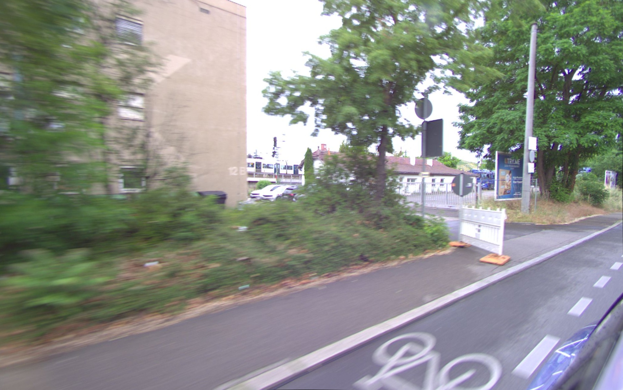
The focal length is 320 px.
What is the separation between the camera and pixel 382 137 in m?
9.06

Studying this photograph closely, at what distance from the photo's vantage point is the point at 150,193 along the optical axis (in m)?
5.74

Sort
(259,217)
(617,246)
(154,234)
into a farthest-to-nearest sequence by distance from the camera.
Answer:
(617,246) > (259,217) > (154,234)

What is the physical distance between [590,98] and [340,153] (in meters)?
17.6

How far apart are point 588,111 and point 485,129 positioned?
5.04 m

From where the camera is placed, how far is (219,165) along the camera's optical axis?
16.3 m

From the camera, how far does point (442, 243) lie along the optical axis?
8.21 meters

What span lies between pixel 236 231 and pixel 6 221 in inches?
122

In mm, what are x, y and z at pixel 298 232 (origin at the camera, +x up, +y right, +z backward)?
(-739, -175, -5994)

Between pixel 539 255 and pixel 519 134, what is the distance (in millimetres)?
12415

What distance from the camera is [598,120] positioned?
1651cm

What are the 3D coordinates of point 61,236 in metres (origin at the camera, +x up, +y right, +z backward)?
(-0.58, -3.31, -4.34)

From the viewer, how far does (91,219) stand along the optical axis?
179 inches

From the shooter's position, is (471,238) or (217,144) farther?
(217,144)

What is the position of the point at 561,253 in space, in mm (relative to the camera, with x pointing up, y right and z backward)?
(-1473, 6333, -8022)

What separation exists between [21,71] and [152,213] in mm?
2494

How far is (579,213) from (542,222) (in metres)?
5.79

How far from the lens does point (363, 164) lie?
1123 centimetres

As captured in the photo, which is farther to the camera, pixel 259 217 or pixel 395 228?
pixel 395 228

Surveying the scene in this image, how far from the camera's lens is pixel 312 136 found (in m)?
9.45

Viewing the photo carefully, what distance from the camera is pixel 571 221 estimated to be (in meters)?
15.6

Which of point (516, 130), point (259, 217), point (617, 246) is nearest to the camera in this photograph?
point (259, 217)
